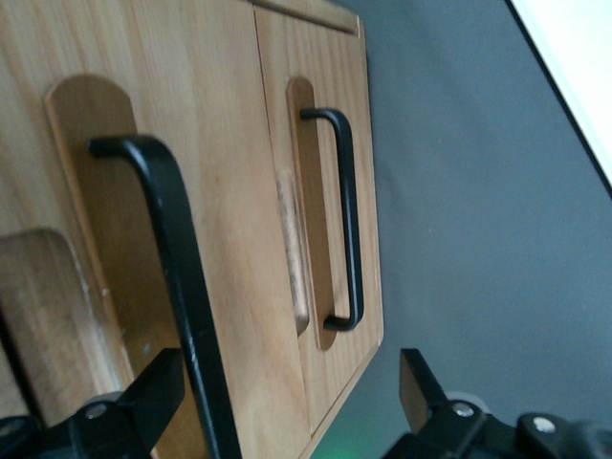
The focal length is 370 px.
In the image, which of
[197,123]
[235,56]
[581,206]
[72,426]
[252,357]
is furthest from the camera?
[581,206]

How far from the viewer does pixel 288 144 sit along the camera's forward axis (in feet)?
0.795

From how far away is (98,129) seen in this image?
0.131 m

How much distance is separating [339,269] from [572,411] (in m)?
0.271

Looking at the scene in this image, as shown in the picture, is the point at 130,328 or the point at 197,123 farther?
the point at 197,123

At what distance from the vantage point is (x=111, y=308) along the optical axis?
0.138 metres

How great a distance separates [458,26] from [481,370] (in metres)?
0.334

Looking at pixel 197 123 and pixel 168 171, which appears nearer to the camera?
pixel 168 171

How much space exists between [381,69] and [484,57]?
0.089 m

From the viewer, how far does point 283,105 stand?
23.4cm

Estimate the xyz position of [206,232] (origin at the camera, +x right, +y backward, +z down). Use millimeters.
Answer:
(-52, -184, 1)

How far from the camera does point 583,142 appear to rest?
28.1cm

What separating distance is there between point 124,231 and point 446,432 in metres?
0.126

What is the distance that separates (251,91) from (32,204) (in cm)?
12.6

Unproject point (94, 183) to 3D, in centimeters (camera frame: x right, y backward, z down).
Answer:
(-7.7, -13.0, -1.7)

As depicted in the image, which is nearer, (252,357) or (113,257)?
(113,257)

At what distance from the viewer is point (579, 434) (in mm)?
85

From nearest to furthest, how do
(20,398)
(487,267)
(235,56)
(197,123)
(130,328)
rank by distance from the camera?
(20,398), (130,328), (197,123), (235,56), (487,267)

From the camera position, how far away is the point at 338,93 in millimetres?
300

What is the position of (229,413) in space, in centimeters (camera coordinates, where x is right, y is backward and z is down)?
(-3.4, -15.2, 7.6)

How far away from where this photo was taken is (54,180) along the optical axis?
122mm

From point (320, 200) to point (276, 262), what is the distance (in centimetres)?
6.6

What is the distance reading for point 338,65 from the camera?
0.972 feet
